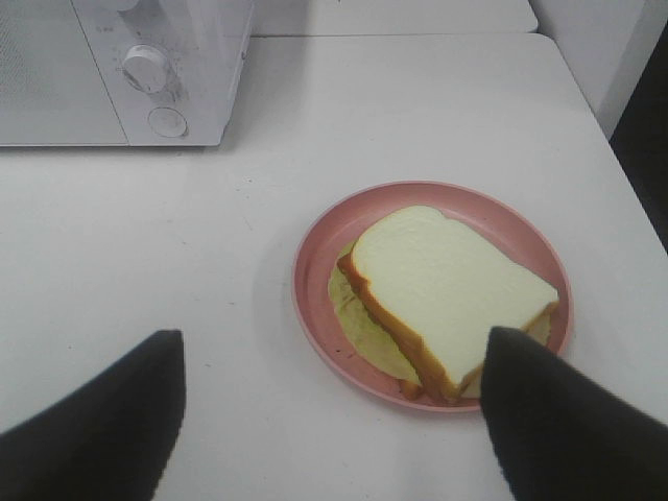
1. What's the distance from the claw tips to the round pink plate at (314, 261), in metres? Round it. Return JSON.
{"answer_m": 0.31}
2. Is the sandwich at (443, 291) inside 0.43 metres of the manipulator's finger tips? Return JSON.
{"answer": true}
